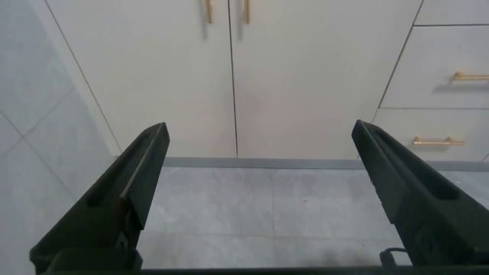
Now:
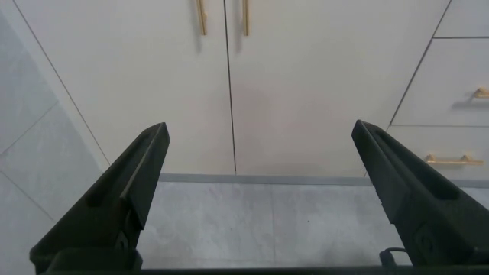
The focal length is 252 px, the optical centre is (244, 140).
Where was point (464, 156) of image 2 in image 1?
[448, 138]
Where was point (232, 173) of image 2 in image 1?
[234, 155]
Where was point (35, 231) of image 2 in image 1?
[56, 203]
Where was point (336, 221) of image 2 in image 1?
[331, 201]
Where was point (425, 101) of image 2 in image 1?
[410, 85]
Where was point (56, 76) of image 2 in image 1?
[75, 62]
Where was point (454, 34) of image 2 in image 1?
[431, 22]
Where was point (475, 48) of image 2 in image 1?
[451, 35]
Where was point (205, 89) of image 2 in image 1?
[210, 74]
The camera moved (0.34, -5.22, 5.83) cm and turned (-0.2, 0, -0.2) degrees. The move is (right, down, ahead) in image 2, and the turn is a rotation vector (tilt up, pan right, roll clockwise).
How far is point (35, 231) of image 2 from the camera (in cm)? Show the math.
Same point in image 1: (56, 203)
Lens distortion: small
With the camera's turn undone = (56, 203) rotated by (0.2, 0, 0.2) degrees = (56, 201)
Disparity in y = 201 - 231 = -30 px
Pixels from centre = 201 - 140 = 61 px
Depth = (focal length · move down - pixels from centre · move ahead) / disparity = (252 · (-5.22) - 61 · 5.83) / (-30) = (-1315.44 - 355.63) / (-30) = -1671.07 / (-30) = 55.7 cm
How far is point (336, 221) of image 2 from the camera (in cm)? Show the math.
Same point in image 1: (331, 201)
Lens distortion: small
With the camera's turn undone = (331, 201) rotated by (0.2, 0, 0.2) degrees = (331, 200)
Disparity in y = 200 - 221 = -21 px
Pixels from centre = 200 - 140 = 60 px
Depth = (focal length · move down - pixels from centre · move ahead) / disparity = (252 · (-5.22) - 60 · 5.83) / (-21) = (-1315.44 - 349.8) / (-21) = -1665.24 / (-21) = 79.3 cm
